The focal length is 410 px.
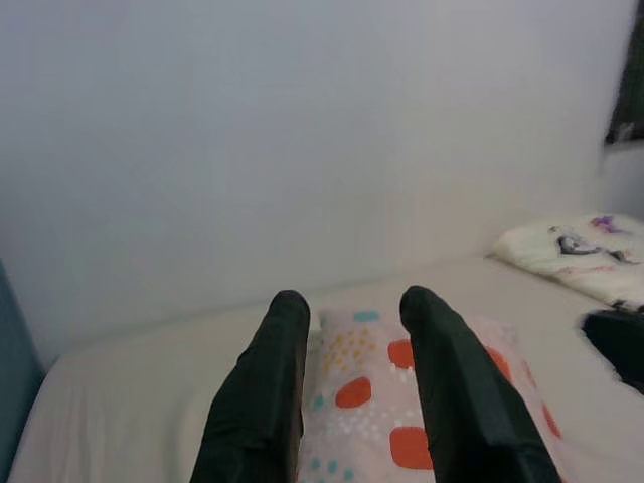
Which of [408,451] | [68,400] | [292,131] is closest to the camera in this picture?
[408,451]

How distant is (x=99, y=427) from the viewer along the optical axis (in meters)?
0.694

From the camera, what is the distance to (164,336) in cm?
90.6

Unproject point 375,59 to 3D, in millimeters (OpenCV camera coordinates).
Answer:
(112, -409, 944)

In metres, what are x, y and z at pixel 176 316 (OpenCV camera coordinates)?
(-0.339, 0.172, 0.944)

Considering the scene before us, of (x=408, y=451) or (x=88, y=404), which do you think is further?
(x=88, y=404)

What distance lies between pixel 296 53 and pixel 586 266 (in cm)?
95.9

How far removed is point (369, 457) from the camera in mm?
468

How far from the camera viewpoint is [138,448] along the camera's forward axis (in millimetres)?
653

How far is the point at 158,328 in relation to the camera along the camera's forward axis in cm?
93.1

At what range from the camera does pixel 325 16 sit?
2.856 feet

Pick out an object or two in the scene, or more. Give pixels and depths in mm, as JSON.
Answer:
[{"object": "pillow", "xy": [372, 401], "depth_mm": 540}]

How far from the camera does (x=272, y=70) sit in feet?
2.831

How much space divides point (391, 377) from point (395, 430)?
0.089m

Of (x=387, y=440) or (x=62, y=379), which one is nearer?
(x=387, y=440)

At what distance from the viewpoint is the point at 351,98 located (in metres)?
0.951

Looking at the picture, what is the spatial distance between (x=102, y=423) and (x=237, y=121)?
61.0 centimetres

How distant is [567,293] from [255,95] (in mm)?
928
